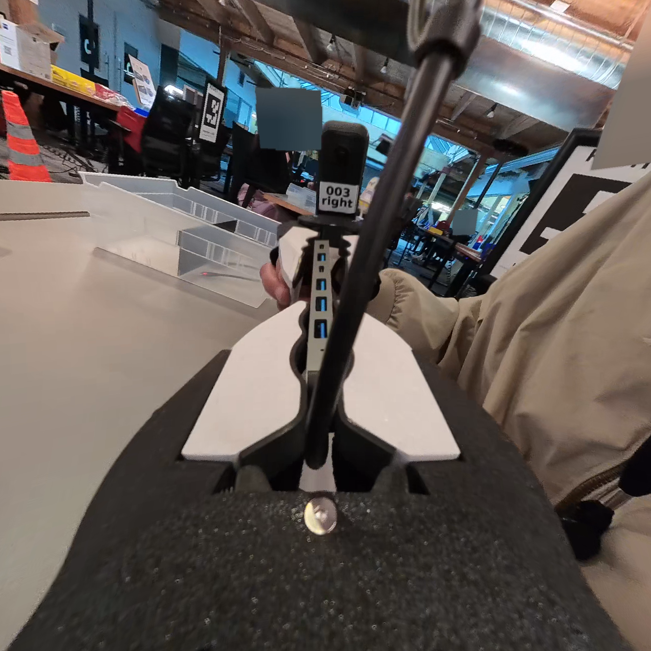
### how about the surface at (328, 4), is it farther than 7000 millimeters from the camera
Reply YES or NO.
NO

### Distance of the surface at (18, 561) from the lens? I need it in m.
About 0.133 meters

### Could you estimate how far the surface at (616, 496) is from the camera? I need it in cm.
About 20.1 centimeters

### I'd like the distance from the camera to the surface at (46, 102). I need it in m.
About 3.868 meters

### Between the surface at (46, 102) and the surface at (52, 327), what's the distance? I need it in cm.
About 604.9 centimeters

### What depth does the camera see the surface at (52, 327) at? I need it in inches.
About 10.2 inches

